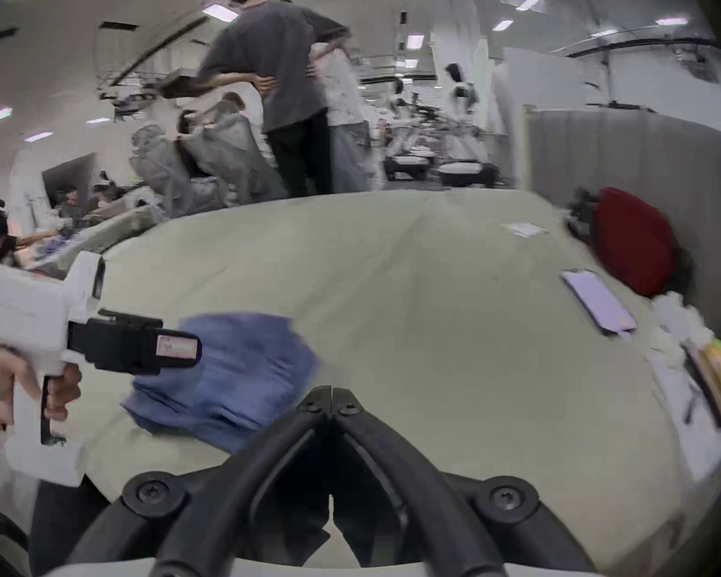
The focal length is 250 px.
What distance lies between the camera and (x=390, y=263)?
19.21 inches

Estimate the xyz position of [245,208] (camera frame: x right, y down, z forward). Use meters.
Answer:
(-0.530, -0.374, 1.069)

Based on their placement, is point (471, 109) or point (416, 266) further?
point (471, 109)

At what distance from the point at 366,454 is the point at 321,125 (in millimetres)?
1225

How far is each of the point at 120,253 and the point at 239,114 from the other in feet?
2.93

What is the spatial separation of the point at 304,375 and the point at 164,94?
797.2cm

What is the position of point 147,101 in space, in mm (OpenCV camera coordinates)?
(-5712, -5104, 3969)

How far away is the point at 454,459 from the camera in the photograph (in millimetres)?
187

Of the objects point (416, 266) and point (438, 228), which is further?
point (438, 228)

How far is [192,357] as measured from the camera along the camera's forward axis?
7.62 inches

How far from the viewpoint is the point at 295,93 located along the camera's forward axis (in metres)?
0.85

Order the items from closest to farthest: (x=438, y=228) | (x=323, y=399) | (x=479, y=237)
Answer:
(x=323, y=399), (x=479, y=237), (x=438, y=228)

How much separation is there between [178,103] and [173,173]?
6.47 metres

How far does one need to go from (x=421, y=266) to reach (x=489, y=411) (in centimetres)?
29.5

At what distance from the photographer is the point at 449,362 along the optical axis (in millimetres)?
282

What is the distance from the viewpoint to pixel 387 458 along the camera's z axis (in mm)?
63

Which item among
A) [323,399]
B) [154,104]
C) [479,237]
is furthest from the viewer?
[154,104]

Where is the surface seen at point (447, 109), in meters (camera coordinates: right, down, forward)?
(0.988, -1.908, 2.227)

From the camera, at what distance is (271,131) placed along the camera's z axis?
0.94m

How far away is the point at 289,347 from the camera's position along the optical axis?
0.881 feet

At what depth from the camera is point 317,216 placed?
0.80m

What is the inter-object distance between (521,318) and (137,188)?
11.235 ft

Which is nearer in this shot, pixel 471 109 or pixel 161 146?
pixel 161 146
